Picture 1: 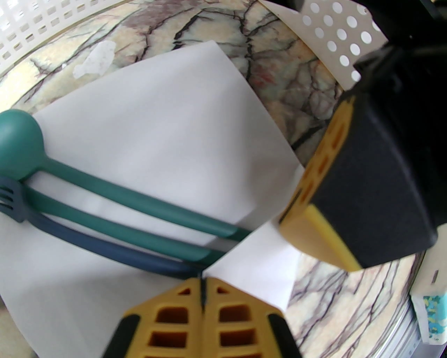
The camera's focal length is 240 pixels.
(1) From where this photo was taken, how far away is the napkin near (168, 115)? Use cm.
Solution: about 12.3 centimeters
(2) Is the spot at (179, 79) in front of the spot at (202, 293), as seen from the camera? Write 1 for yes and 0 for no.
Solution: 0
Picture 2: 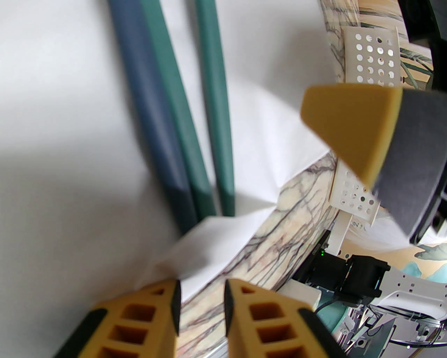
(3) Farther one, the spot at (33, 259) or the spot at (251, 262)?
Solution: the spot at (251, 262)
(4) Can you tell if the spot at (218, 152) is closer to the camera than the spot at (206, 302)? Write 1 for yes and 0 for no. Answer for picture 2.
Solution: 1
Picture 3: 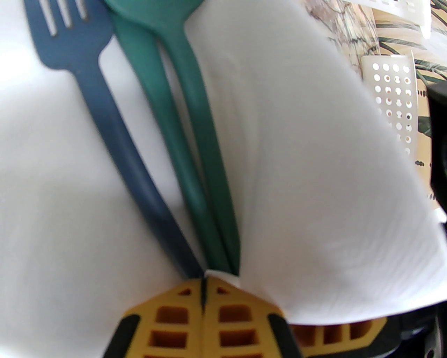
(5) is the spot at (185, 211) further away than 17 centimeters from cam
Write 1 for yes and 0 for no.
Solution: 0
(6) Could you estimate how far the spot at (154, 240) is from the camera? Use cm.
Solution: about 7.9 centimeters
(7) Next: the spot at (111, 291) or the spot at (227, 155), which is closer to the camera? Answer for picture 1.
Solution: the spot at (111, 291)
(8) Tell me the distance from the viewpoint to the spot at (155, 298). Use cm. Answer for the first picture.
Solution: about 7.2 centimeters
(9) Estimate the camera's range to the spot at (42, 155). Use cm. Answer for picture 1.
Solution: about 9.9 centimeters
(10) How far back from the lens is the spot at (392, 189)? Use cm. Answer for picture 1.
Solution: about 4.8 centimeters
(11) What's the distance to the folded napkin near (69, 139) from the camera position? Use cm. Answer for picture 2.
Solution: about 4.8 centimeters
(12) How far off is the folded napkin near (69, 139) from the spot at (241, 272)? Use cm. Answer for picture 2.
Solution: about 13.4 centimeters
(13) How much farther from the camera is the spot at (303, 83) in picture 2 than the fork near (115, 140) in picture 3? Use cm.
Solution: 7.3 centimeters
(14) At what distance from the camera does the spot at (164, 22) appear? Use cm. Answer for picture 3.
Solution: about 6.1 centimeters
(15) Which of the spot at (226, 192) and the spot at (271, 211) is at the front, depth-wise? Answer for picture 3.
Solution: the spot at (271, 211)
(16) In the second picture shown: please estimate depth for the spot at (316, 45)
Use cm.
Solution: about 14.4 centimeters
